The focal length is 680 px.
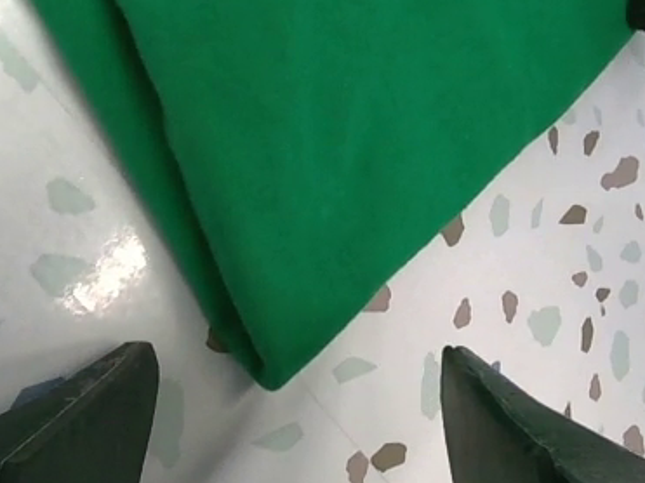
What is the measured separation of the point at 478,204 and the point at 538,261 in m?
0.039

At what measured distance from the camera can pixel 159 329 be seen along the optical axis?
156 mm

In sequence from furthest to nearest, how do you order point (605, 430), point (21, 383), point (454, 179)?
point (605, 430) → point (454, 179) → point (21, 383)

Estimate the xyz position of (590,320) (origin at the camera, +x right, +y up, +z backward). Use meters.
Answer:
(0.106, -0.031, -0.265)

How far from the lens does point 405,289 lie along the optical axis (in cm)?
20.3

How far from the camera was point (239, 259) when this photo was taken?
158mm

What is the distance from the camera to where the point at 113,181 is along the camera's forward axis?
14.9 cm

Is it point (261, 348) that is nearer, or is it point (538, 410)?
point (538, 410)

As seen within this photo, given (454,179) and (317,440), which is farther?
(454,179)

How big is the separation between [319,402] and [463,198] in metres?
0.076

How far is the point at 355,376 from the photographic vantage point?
19.2 cm

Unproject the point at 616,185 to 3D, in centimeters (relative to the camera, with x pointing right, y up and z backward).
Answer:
(12.1, 2.3, -27.6)

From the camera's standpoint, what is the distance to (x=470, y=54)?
0.205 m

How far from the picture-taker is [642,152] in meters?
0.289

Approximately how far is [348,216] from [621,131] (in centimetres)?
15.8

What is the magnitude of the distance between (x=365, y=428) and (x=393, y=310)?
35 millimetres

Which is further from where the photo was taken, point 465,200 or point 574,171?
point 574,171

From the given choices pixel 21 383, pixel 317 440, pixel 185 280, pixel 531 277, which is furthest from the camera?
pixel 531 277

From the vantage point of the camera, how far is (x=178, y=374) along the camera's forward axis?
6.25 inches

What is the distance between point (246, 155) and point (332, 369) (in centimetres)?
6.5

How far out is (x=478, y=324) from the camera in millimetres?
224

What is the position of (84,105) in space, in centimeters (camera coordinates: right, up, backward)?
(-5.1, 2.9, -14.5)

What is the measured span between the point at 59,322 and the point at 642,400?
0.251 meters
